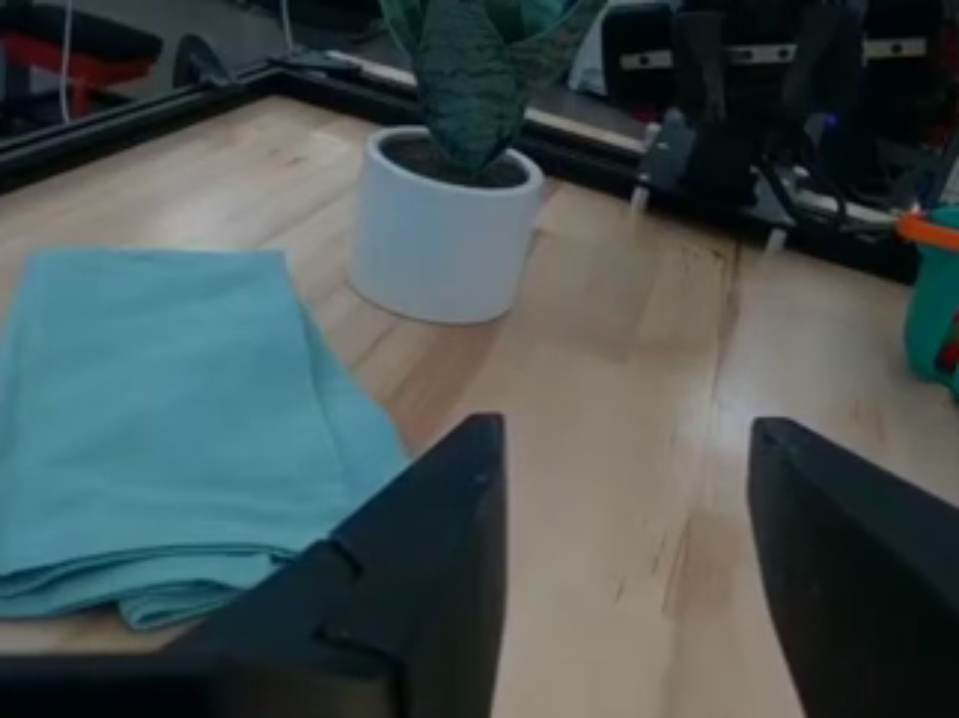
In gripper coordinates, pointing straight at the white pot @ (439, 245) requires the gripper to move down.
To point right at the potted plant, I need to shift 0.036 metres to the left and 0.026 metres up.
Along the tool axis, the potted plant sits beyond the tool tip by 0.345 metres.
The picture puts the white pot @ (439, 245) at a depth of 0.478 metres.
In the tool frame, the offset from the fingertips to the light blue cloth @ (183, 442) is 0.139 metres to the left, 0.109 metres down and 0.208 metres forward.
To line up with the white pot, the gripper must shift left.
